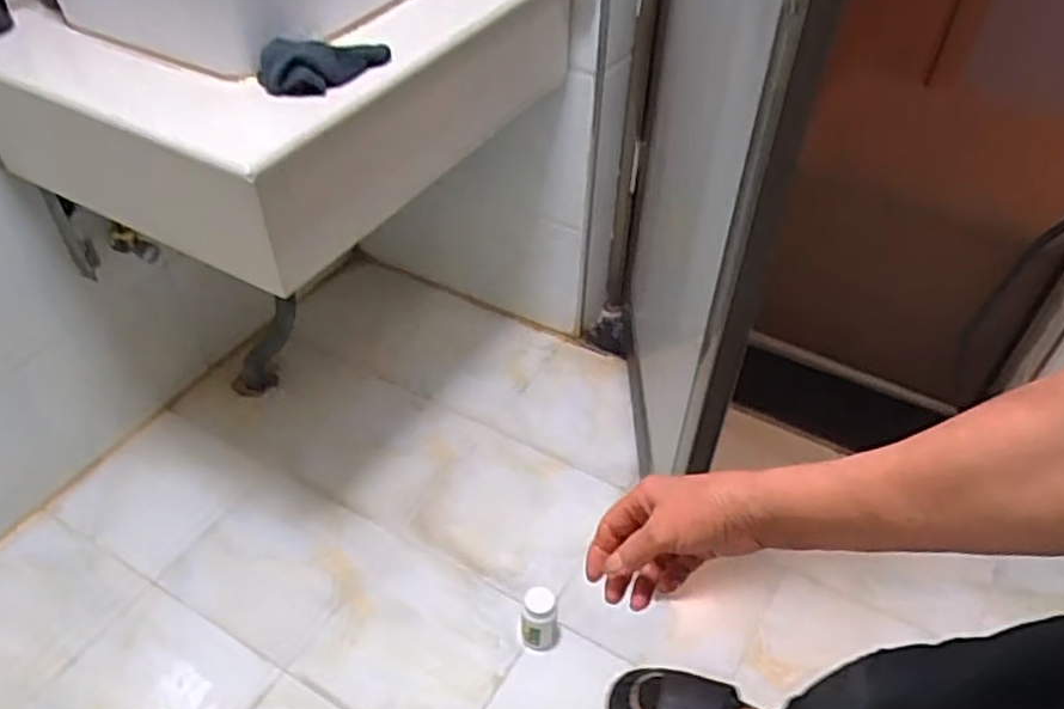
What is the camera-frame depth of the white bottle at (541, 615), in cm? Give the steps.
Edge pixels: (539, 586), (539, 651)
Actual size parallel to the image plane ≈ 10.1 cm
Size in the image = 651 − 586 = 65 px
Focal length ≈ 820 px
Depth = focal length × actual size ÷ size in the image = 820 × 10.1 ÷ 65 = 127.4 cm
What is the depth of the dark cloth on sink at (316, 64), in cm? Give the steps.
Edge pixels: (259, 56), (390, 63)
Actual size parallel to the image plane ≈ 14.6 cm
Size in the image = √((390 − 259)² + (63 − 56)²) = 131 px
Depth = focal length × actual size ÷ size in the image = 820 × 14.6 ÷ 131 = 91.4 cm
